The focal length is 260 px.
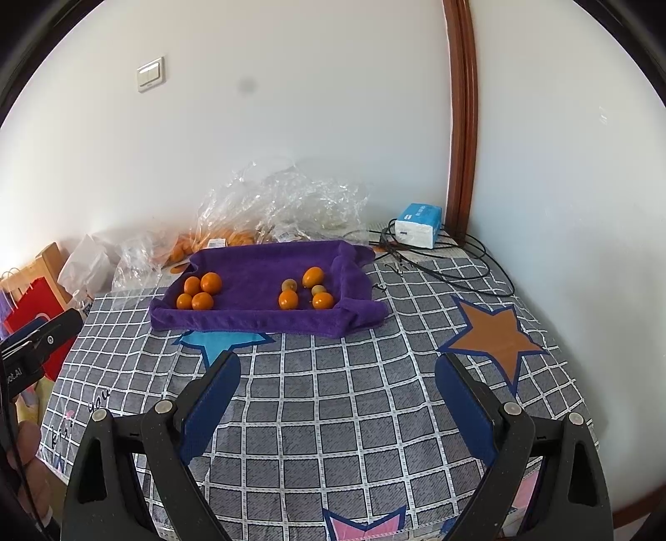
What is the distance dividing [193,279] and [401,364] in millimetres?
387

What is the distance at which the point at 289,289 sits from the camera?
419mm

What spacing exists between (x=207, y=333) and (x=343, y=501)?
0.32 metres

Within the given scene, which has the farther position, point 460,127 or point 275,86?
point 460,127

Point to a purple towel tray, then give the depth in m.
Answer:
(266,261), 0.522 m

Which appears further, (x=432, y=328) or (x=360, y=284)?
(x=360, y=284)

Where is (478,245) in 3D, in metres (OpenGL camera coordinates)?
(0.363, 0.097, -0.587)

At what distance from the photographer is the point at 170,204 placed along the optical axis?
0.59m

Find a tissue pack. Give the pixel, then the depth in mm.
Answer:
[418, 224], 528 mm

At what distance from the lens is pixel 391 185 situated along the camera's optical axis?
2.095 ft

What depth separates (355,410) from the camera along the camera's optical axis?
0.871 ft

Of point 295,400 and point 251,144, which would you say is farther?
point 251,144

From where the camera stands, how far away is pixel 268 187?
22.70 inches

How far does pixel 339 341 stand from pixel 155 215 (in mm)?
652

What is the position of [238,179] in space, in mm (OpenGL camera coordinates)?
(-216, 224, -494)

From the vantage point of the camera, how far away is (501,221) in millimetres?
499

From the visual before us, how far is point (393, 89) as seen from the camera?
0.49 m

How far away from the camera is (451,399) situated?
9.2 centimetres

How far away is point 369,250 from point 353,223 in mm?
120
